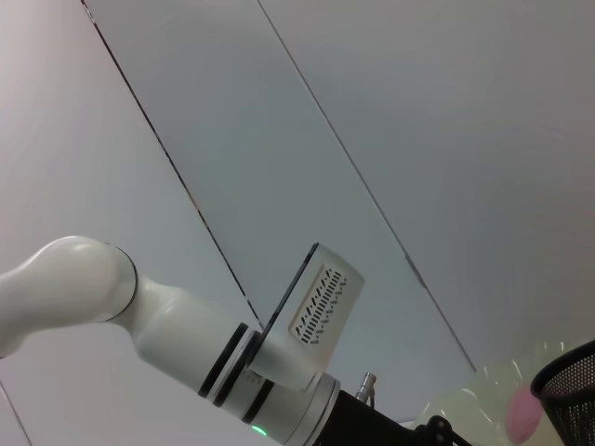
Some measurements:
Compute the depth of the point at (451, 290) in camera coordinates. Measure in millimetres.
About 674 millimetres from the camera.
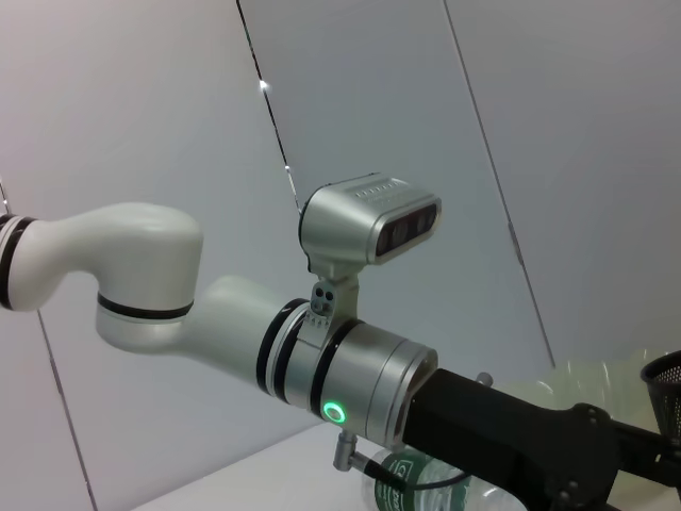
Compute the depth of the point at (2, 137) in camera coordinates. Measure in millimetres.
About 827 millimetres from the camera.
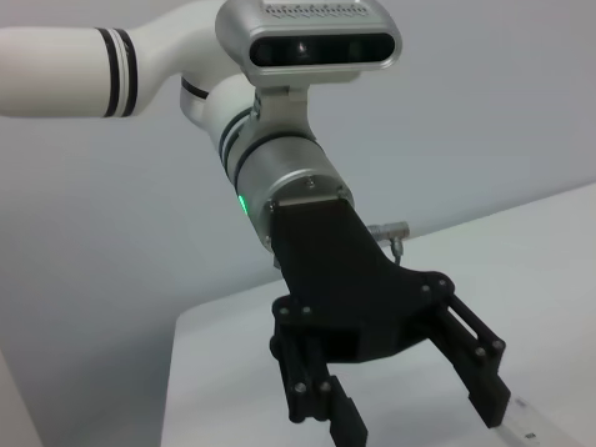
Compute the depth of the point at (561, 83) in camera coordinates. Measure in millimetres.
About 847 millimetres from the camera.
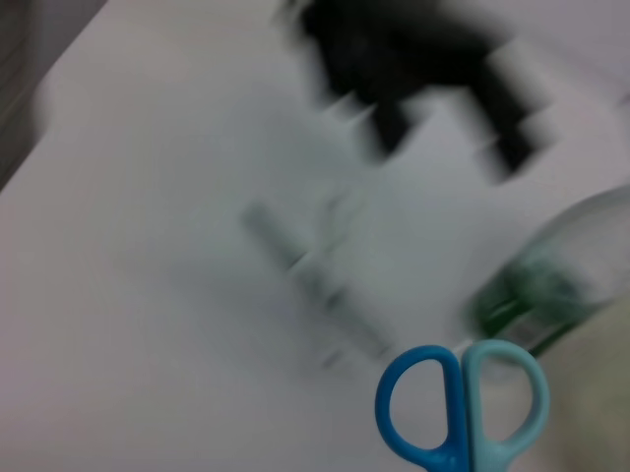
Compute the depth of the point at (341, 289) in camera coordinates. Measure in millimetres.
About 392 millimetres from the camera.
